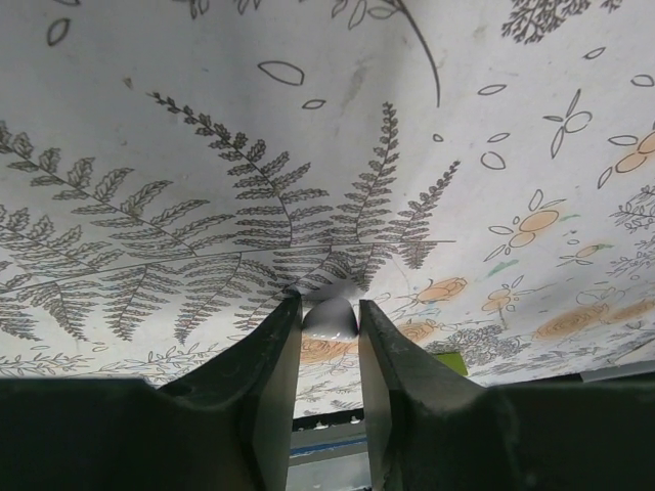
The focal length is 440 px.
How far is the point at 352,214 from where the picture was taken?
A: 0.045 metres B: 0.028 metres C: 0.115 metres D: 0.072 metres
C

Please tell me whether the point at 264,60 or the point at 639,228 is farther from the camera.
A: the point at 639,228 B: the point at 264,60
A

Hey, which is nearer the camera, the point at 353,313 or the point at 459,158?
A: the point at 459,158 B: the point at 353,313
A

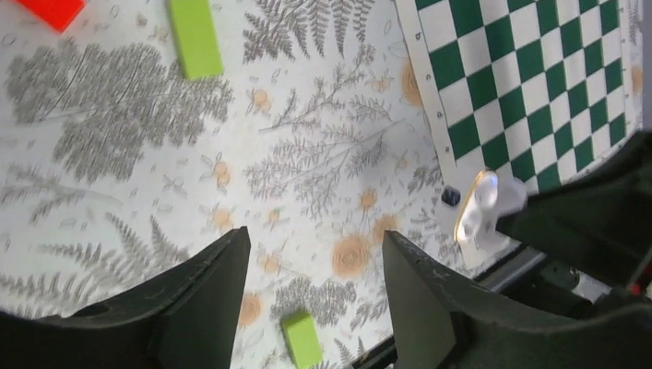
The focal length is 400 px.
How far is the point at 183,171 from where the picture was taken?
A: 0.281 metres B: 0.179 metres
A

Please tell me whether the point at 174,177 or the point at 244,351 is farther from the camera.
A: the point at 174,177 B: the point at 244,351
B

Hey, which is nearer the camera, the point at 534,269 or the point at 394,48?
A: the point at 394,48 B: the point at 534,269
A

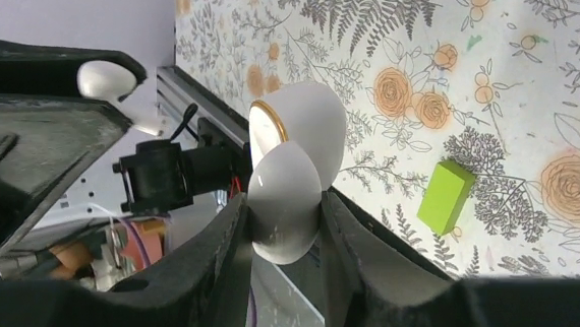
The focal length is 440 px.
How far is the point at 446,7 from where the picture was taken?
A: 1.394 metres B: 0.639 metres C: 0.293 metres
C

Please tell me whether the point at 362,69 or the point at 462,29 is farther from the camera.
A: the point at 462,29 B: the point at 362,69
B

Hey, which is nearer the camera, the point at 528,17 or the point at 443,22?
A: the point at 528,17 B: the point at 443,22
A

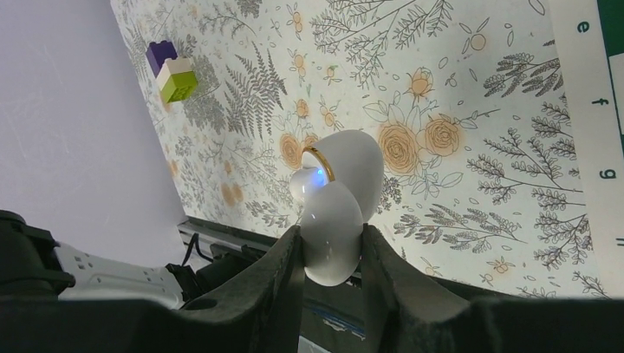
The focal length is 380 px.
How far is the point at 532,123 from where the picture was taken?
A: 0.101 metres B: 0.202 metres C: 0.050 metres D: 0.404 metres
B

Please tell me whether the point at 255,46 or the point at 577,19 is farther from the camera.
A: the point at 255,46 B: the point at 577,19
A

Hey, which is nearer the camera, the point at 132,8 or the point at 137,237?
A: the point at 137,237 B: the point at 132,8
B

